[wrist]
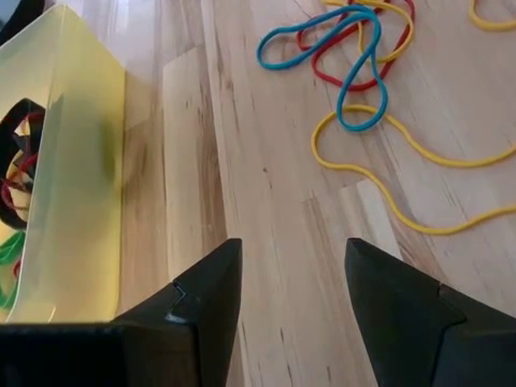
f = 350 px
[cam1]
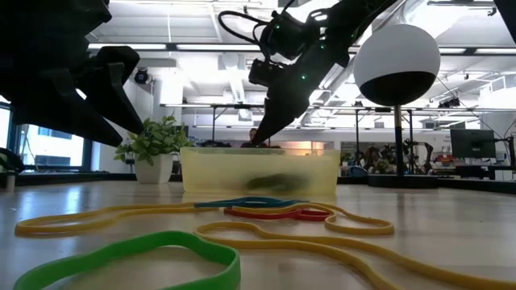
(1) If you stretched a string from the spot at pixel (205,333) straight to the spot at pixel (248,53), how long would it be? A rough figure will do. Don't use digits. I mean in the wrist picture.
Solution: nine inches
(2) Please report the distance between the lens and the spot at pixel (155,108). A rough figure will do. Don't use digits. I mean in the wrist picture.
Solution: eleven inches
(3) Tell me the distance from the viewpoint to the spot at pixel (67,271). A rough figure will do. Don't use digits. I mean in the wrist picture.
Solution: seven inches
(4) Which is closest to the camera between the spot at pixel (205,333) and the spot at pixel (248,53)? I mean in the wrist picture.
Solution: the spot at pixel (205,333)
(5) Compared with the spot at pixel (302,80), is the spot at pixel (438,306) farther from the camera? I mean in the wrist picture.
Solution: nope
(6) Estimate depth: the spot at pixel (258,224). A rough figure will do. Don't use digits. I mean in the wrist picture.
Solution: seven inches
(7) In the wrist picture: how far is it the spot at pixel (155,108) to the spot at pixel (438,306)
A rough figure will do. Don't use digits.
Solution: ten inches
